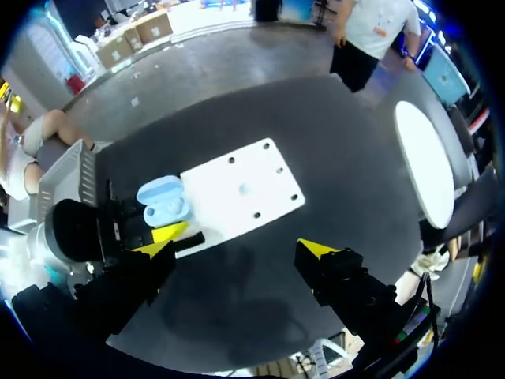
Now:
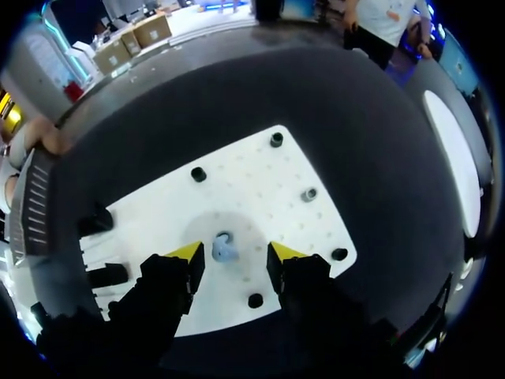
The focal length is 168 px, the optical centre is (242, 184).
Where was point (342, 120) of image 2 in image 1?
[305, 135]
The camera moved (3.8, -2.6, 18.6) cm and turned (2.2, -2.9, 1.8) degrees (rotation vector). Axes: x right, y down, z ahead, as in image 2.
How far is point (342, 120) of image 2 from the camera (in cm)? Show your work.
Same point in image 1: (305, 135)
Lens distortion: too large to triangulate
Depth ≈ 16.9 cm
